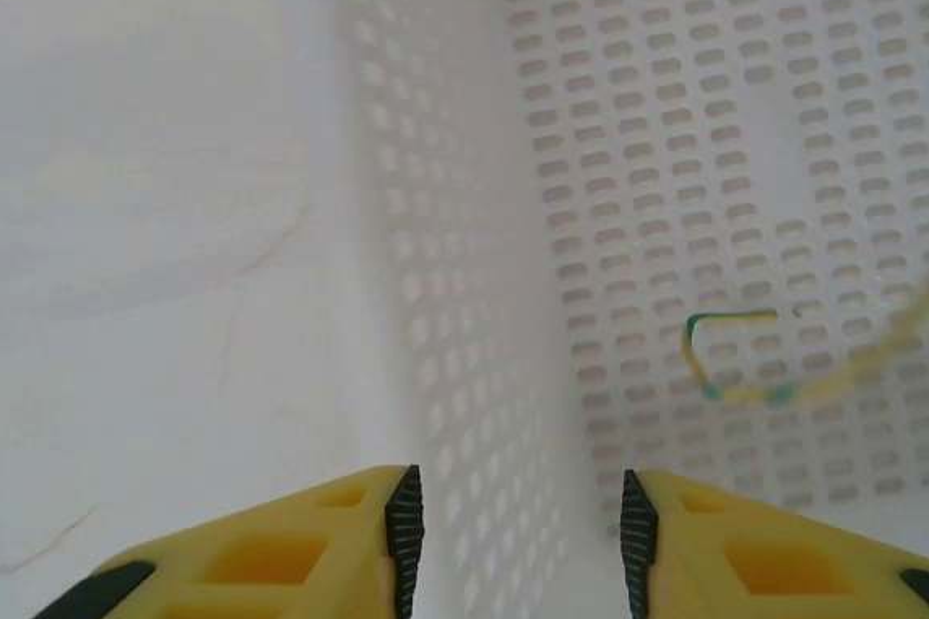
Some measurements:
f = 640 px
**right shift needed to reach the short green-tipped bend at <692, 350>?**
Yes

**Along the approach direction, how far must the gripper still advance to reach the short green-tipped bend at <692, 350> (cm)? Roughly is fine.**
12 centimeters

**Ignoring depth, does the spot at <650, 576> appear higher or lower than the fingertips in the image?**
Lower

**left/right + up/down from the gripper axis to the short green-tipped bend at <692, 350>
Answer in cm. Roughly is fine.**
6 centimeters to the right, 6 centimeters down

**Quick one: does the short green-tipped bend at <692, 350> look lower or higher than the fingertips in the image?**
Higher

